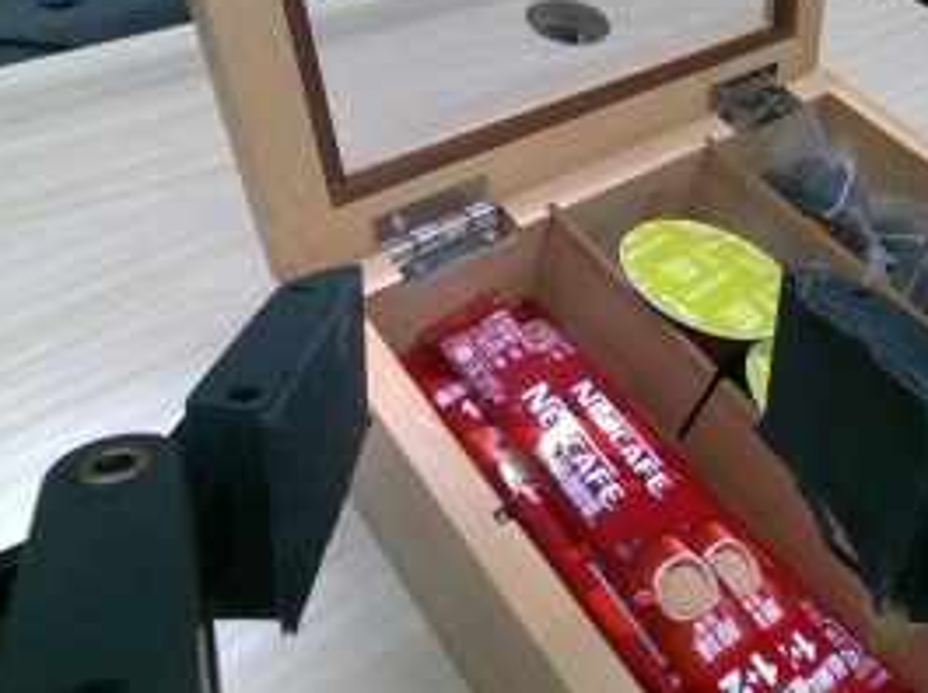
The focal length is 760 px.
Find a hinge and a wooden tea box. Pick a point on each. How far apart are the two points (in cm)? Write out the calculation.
Hinge: at (442, 225), depth ≈ 21.8 cm
Wooden tea box: at (506, 85), depth ≈ 22.7 cm
Difference in the image plane ≈ 4.6 cm
Depth difference = 22.7 - 21.8 = 0.9 cm
Distance = sqrt(difference in the image plane^2 + depth difference^2) = sqrt(4.6^2 + 0.9^2) = 4.7 cm
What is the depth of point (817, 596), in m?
0.19
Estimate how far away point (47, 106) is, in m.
0.34
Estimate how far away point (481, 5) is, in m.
0.22
